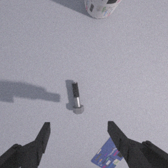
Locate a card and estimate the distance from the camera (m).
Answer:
[107, 156], 0.243 m

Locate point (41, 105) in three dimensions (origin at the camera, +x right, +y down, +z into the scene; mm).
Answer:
(-84, 41, 210)

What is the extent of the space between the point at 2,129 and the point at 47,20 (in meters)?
0.228

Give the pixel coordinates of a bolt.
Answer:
[77, 106]

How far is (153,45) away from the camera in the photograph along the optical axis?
0.213 meters

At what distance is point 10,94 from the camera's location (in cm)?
20.1

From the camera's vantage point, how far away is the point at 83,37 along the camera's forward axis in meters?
0.198

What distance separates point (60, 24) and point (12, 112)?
0.188 meters

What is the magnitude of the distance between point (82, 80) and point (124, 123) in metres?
0.124

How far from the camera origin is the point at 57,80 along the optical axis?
206 millimetres

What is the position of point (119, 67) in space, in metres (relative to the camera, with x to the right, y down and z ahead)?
(0.066, -0.030, 0.214)

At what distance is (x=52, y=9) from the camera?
18.5 centimetres

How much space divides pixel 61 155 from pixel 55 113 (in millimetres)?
96

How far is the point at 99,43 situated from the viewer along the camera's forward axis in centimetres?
20.3

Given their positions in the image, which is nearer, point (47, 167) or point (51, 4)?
point (51, 4)

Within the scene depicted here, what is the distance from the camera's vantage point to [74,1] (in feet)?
0.614

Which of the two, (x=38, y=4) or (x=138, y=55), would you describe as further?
(x=138, y=55)

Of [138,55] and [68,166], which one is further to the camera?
[68,166]

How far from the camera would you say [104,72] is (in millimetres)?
213
